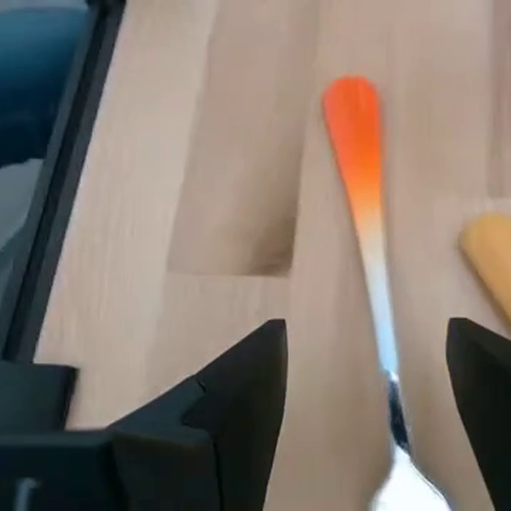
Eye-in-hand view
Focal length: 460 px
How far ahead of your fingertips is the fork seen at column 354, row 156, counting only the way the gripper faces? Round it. about 3 in
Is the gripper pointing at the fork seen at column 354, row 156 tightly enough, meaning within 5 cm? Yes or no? yes
